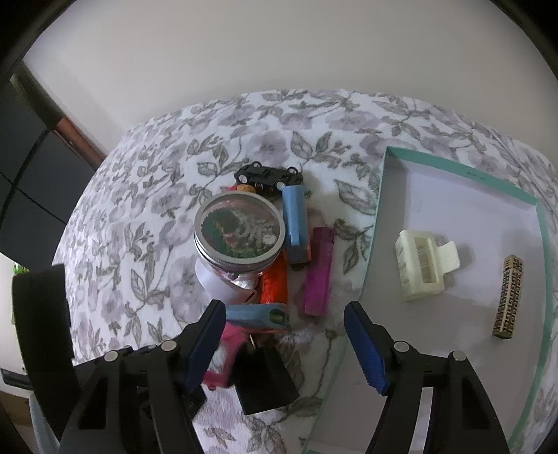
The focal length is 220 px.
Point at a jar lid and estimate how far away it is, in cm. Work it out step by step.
Pixel: (239, 231)
Edge pixels: (194, 231), (285, 233)
Span in pixels = sqrt((285 - 194)^2 + (233 - 231)^2) = 91 px
Real span: about 6.7 cm
Depth = focal length * real span / span in pixels = 220 * 6.7 / 91 = 16.2 cm
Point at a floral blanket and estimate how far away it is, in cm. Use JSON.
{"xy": [126, 251], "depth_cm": 27.8}
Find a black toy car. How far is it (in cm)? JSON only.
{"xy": [268, 180], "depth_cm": 21.6}
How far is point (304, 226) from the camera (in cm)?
16.9
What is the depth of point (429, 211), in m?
0.18
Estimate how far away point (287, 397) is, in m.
0.13
